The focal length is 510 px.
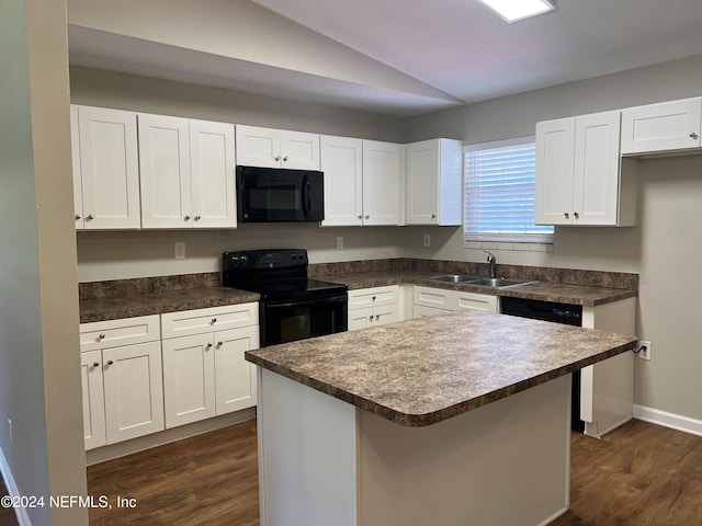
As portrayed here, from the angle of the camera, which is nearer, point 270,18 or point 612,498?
point 612,498

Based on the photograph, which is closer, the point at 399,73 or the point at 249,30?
the point at 249,30

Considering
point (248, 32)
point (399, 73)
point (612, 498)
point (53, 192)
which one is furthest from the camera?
point (399, 73)

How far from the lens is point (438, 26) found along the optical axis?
306 cm

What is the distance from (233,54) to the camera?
2.99m

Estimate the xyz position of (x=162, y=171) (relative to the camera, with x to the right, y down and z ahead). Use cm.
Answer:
(-120, -59, 324)

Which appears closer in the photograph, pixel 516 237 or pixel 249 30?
pixel 249 30

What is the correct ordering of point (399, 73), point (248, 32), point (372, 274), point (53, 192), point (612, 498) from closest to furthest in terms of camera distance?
1. point (53, 192)
2. point (612, 498)
3. point (248, 32)
4. point (399, 73)
5. point (372, 274)

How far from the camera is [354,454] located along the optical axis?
1532 millimetres

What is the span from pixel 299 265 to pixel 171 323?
1.36m

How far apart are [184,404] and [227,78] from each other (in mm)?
2168

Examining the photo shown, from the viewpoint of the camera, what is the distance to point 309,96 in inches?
159

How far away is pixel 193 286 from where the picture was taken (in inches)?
146

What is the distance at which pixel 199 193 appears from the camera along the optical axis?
3.41 meters

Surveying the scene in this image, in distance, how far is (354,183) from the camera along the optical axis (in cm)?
431

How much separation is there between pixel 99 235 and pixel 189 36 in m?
1.39

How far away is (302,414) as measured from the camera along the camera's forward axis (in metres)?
1.75

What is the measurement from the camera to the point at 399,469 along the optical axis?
5.41 feet

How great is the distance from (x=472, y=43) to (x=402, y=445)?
2627 mm

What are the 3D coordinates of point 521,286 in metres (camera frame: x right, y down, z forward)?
(1.24, 0.17, 3.69)

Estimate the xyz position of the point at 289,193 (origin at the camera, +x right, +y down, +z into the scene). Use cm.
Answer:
(-47, -53, 383)

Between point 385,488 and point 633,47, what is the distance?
300cm

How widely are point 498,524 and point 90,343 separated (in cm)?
223
